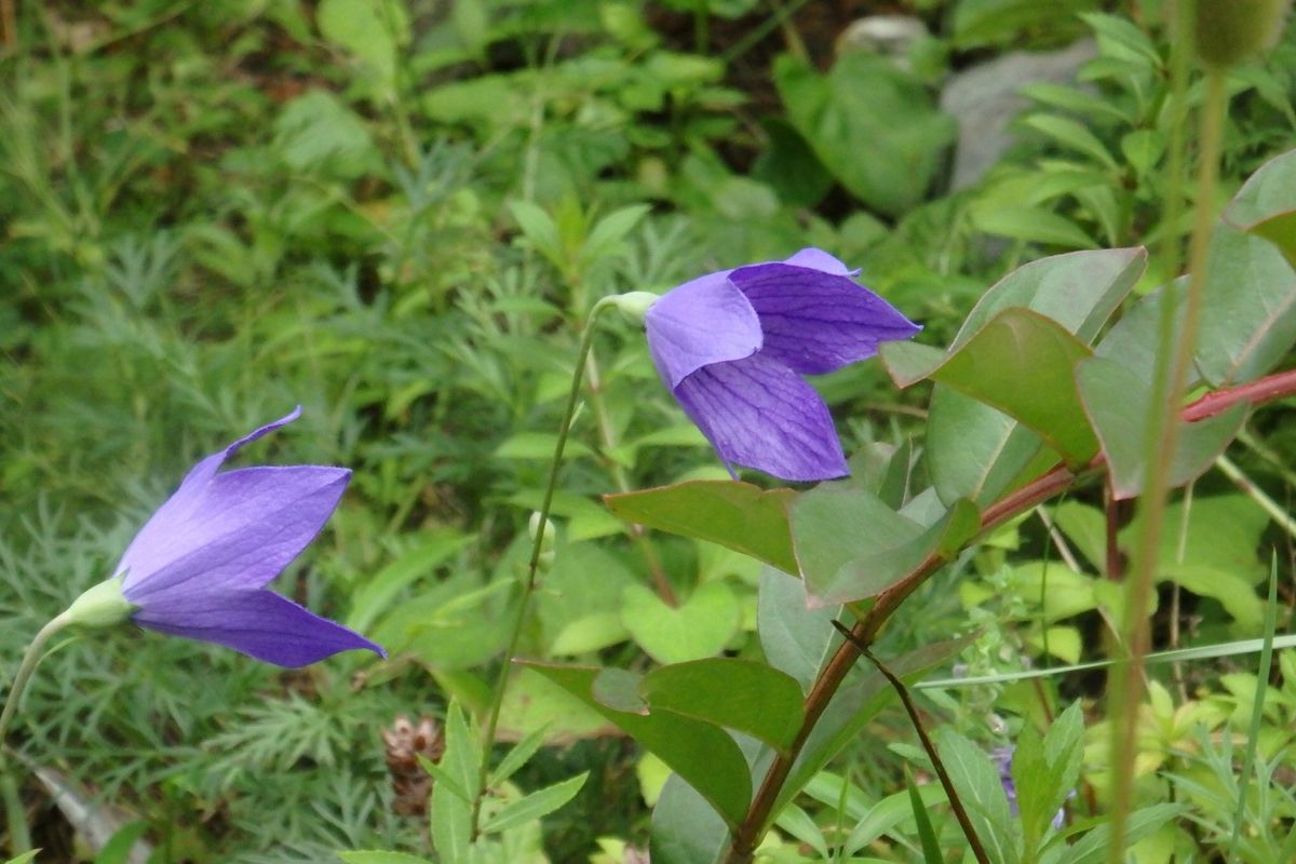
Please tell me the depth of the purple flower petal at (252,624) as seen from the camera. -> Looking through the camera, the purple flower petal at (252,624) is about 39.5 cm away.
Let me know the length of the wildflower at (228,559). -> Physically, the wildflower at (228,559) is about 6.0 cm in length.
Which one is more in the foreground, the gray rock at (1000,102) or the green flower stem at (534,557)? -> From the camera's viewpoint, the closer of the gray rock at (1000,102) and the green flower stem at (534,557) is the green flower stem.
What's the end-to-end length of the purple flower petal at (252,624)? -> In the real world, the longest dimension of the purple flower petal at (252,624) is about 4.7 cm.
